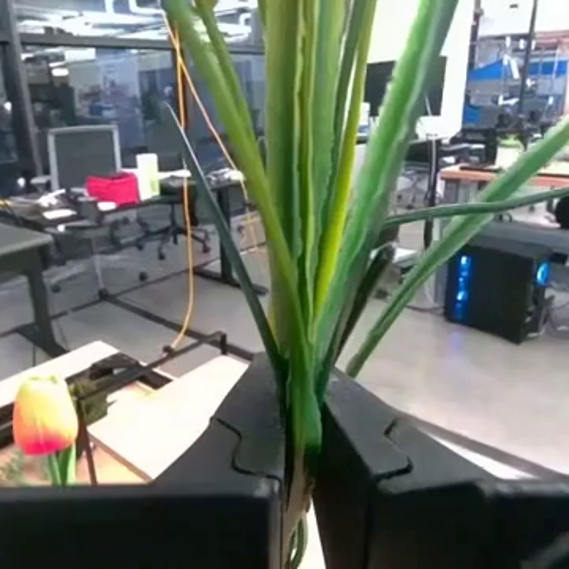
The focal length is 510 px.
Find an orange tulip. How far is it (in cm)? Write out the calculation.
Pixel: (45, 421)
Edges: (45, 378), (45, 454)
Apparent span = 454 − 378 = 76 px
Physical span ≈ 4.2 cm
Distance from the camera = focal length × physical span / apparent span = 510 × 4.2 / 76 = 28.2 cm
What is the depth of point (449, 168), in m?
3.013
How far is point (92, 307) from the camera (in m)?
3.376
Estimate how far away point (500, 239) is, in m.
2.742
